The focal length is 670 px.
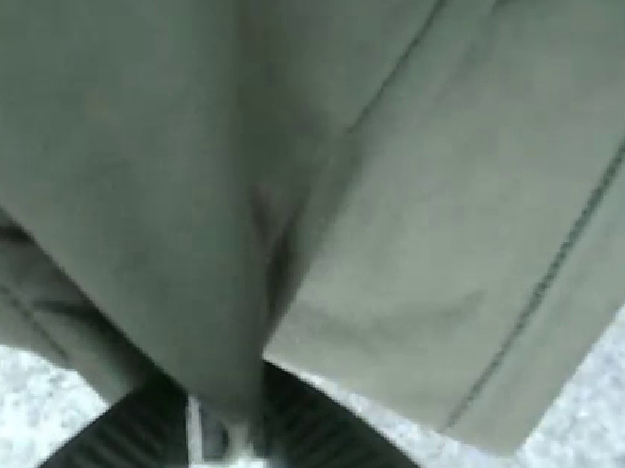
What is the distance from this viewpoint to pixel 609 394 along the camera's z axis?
0.161 m

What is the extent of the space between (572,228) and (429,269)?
3.1cm

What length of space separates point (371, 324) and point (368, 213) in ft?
0.085

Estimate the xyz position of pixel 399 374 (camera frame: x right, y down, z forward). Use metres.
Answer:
(0.020, 0.032, 0.153)

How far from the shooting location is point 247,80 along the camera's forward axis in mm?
116

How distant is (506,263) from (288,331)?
48mm

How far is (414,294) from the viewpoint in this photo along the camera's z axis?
0.146m

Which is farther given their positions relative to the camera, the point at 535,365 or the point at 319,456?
the point at 535,365

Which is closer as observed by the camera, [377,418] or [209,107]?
[209,107]

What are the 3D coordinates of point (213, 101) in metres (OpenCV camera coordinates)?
(-0.017, -0.022, 0.111)

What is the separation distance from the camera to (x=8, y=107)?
10.7 cm

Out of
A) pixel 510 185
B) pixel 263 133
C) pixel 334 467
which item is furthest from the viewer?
pixel 510 185

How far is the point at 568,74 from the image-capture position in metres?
0.133

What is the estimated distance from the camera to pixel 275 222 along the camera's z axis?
129 mm

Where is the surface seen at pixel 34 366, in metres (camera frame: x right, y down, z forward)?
(-0.059, 0.028, 0.138)

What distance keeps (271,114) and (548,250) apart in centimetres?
6.8

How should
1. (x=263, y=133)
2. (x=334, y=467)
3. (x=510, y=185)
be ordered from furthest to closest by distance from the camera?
(x=510, y=185), (x=263, y=133), (x=334, y=467)

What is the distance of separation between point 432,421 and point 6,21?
123mm

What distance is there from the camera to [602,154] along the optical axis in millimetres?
140

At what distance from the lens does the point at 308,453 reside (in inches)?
4.03

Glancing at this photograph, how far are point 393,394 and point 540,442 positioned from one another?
40mm

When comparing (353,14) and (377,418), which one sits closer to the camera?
(353,14)

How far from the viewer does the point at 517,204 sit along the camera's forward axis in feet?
0.464
